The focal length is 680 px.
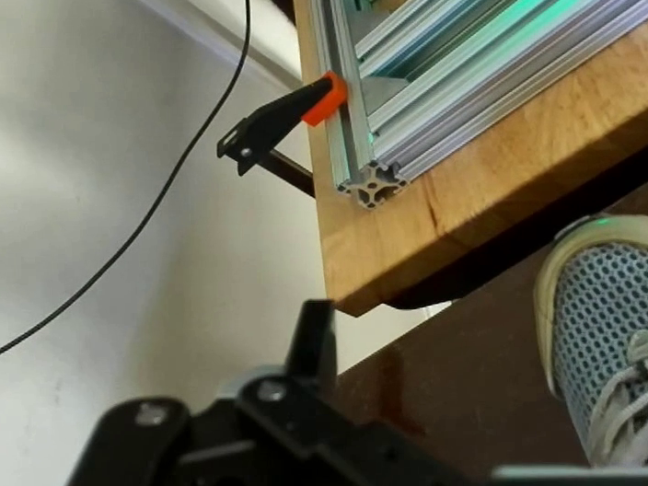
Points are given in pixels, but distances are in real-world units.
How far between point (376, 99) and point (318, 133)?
0.360 feet

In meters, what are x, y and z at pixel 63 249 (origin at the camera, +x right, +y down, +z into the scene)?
(-0.291, 0.008, 0.796)

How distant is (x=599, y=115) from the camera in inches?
14.16

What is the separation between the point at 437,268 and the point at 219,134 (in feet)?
2.50

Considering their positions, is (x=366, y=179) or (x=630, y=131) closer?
(x=630, y=131)

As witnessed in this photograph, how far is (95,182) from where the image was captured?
0.89m

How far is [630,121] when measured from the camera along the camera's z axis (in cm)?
34.9

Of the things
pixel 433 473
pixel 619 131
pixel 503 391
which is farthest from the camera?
pixel 619 131

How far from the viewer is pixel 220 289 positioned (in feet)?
3.10

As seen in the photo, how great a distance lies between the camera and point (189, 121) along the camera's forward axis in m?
1.10

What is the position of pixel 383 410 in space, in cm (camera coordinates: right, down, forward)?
(3.4, 9.5, 38.2)

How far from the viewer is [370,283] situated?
0.46 metres

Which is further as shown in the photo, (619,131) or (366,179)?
(366,179)

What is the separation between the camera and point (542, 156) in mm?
379

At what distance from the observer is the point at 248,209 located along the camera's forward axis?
1092mm

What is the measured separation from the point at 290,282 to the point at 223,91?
385mm

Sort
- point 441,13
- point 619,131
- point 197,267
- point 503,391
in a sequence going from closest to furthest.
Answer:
point 503,391 → point 619,131 → point 441,13 → point 197,267

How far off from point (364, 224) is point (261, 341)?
513 mm

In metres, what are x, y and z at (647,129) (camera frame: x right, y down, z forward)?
(0.176, -0.062, 0.352)

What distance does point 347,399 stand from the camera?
1.333 feet

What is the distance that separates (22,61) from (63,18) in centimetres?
13.7

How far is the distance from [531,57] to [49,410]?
556mm

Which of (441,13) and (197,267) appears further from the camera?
(197,267)
